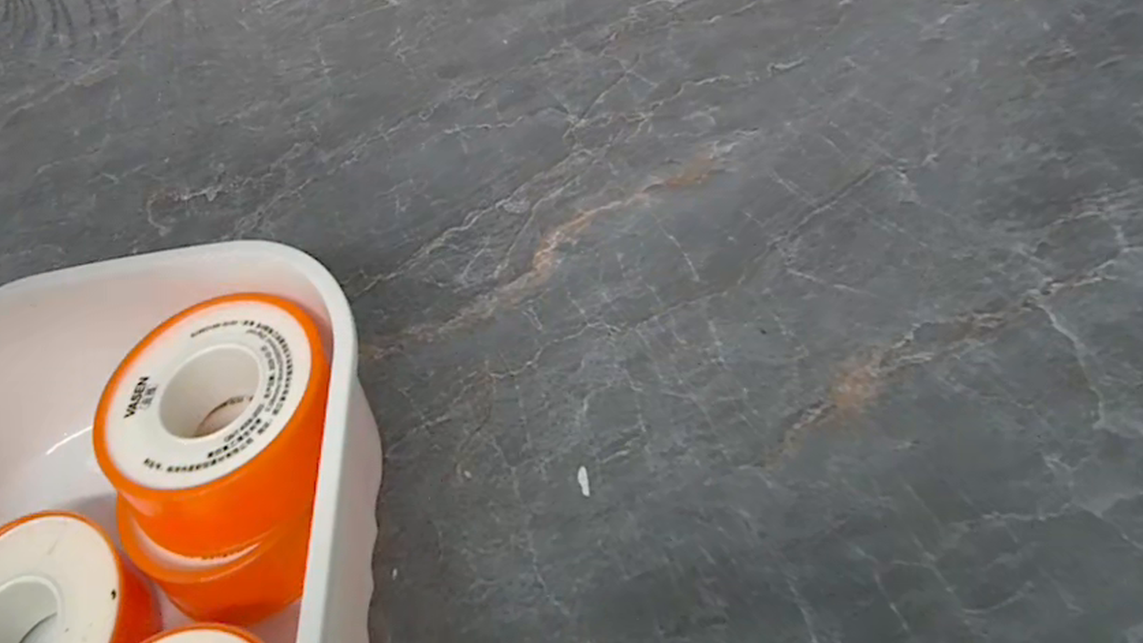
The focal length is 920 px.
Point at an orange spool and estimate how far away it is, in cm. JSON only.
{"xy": [210, 407], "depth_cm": 27.4}
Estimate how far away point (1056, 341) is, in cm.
26.8
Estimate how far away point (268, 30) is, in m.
0.492
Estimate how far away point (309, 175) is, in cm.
40.5
